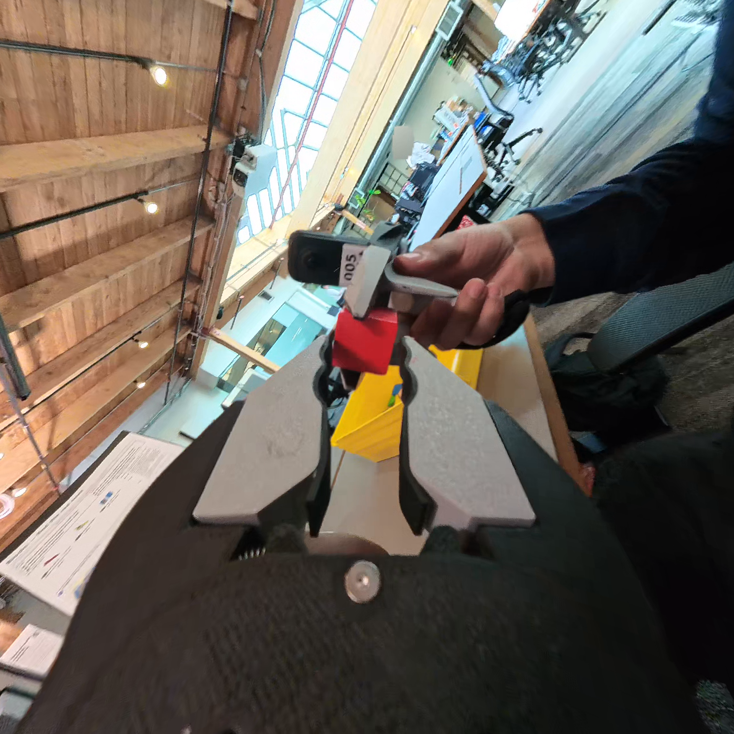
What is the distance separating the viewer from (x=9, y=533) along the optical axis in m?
4.493

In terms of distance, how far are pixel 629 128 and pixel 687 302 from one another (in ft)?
8.663

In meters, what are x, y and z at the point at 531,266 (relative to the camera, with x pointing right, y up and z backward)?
(0.129, 0.079, -0.242)

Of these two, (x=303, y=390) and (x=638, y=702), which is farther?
(x=303, y=390)

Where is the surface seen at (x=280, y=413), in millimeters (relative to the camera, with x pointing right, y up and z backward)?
(-25, -13, -89)

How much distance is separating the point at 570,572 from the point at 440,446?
3.4 cm

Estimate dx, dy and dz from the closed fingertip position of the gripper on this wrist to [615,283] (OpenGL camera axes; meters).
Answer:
(0.212, 0.057, -0.109)

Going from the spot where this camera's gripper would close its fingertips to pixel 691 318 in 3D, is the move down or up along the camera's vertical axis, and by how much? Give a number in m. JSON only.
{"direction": "up", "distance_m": 0.034}

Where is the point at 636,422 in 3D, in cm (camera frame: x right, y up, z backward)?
(80.2, -16.6, -91.7)

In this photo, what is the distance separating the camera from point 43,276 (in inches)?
116.93

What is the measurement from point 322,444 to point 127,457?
0.784m

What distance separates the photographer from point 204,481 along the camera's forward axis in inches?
2.76

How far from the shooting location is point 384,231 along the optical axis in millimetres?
196

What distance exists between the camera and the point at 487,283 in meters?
0.244

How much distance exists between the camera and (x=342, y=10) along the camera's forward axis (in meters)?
4.793

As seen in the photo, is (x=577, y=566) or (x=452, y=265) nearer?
(x=577, y=566)

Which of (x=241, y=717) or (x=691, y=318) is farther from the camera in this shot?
(x=691, y=318)

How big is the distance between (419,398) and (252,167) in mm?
4432

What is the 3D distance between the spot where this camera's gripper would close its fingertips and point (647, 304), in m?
0.385

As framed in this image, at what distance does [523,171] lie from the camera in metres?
3.476

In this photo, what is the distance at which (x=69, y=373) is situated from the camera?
12.246 ft

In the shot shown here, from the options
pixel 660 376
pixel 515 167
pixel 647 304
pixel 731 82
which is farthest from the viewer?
pixel 515 167

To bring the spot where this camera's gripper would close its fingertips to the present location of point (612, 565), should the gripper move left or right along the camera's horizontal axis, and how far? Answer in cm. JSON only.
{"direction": "right", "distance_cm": 4.5}

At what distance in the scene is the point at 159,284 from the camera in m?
4.908

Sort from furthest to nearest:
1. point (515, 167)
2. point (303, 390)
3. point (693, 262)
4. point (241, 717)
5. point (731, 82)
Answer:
point (515, 167), point (693, 262), point (731, 82), point (303, 390), point (241, 717)

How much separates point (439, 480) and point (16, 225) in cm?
390.5

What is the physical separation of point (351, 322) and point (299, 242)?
0.501 feet
